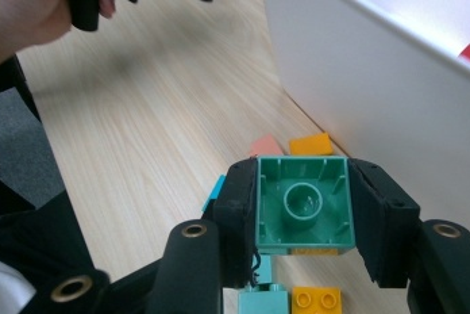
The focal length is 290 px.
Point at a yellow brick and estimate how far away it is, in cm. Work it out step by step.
Position in the image: (311, 145)
Endpoints: (289, 144), (331, 144)
Apparent size = 331 - 289 = 42 px
Actual size: about 3.2 cm
Depth = focal length * actual size / apparent size = 290 * 3.2 / 42 = 22.1 cm
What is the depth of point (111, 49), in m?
0.364
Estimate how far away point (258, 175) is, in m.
0.097
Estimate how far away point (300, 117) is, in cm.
27.9
